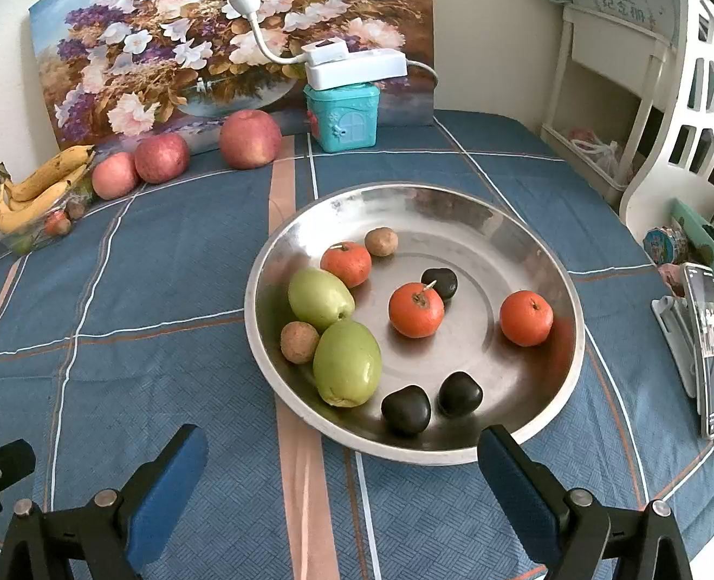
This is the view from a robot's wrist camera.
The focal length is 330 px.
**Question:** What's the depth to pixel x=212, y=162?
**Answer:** 39.9cm

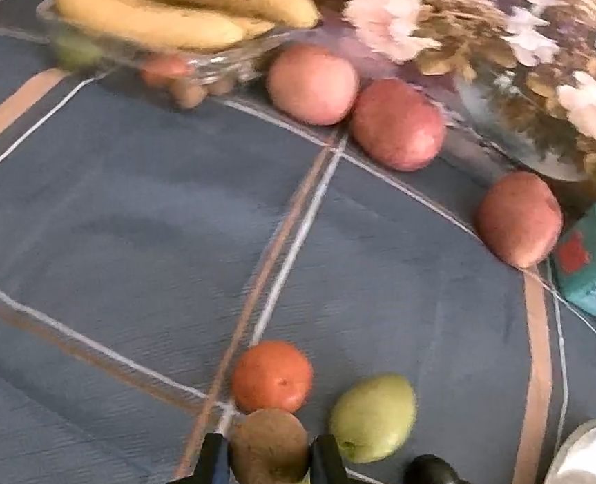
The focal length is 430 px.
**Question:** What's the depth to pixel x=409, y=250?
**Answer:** 29.6cm

